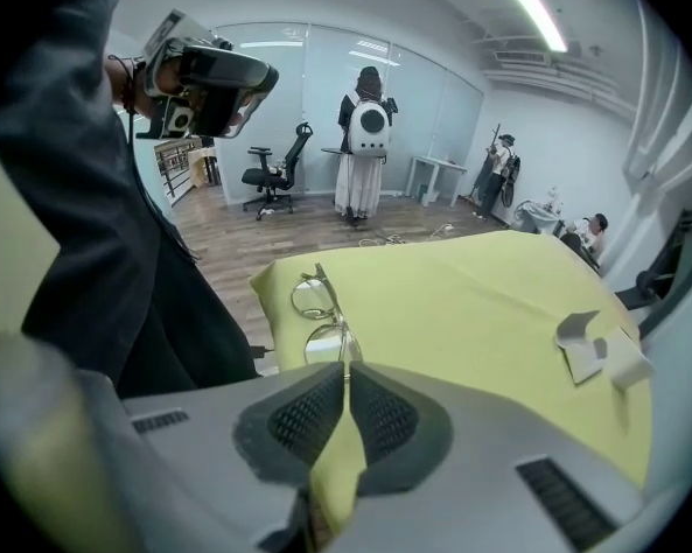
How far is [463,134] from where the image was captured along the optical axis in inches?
96.78

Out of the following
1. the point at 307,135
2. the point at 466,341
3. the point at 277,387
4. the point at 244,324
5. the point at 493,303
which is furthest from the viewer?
the point at 307,135

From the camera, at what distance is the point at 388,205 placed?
253.2 cm

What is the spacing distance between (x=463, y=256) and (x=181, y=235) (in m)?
2.483

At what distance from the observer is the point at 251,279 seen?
0.261 metres

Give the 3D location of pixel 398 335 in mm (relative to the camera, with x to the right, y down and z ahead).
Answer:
(59, 66, 188)

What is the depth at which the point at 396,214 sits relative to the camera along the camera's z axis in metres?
2.340

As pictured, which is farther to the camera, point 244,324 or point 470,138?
point 470,138

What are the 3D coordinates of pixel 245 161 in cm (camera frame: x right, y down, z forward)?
(-131.8, -150.6, 186.3)

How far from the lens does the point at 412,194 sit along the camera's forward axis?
3.029m

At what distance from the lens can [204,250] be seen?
55.07 inches

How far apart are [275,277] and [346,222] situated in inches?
74.14

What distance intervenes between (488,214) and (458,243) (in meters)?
3.689

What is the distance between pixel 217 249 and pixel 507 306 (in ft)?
6.335

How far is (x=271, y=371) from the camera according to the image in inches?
30.95

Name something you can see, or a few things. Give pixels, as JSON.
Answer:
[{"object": "glasses", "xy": [329, 347]}]

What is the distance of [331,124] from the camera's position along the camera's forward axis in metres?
1.904

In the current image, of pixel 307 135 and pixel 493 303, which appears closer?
pixel 493 303
